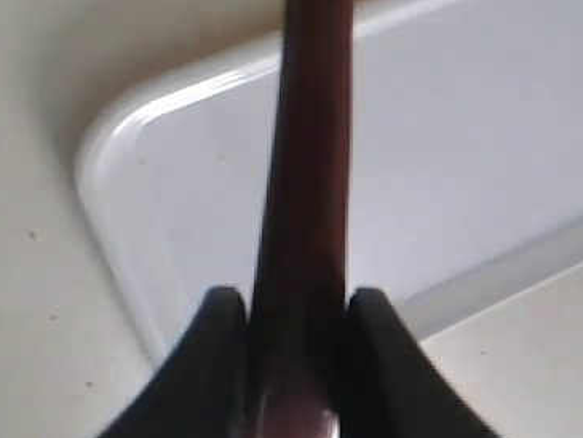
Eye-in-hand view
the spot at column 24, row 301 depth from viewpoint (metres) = 0.261
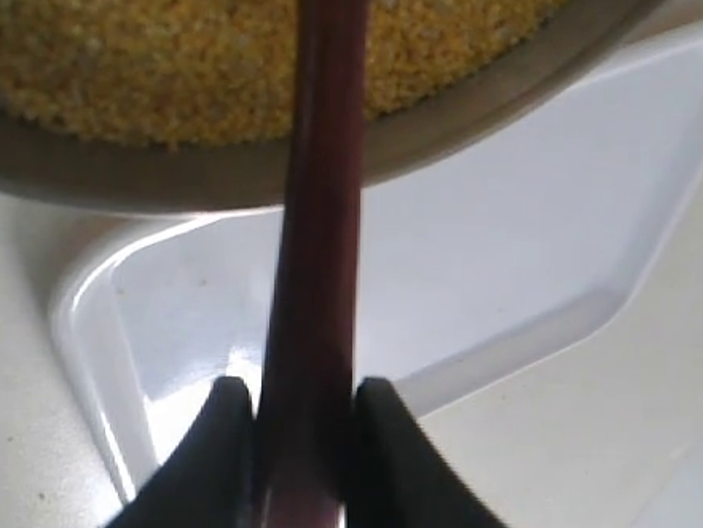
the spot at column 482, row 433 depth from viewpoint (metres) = 0.474
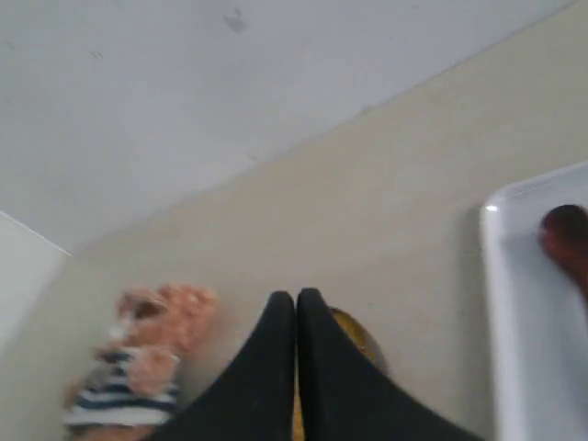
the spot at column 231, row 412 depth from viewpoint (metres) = 0.065
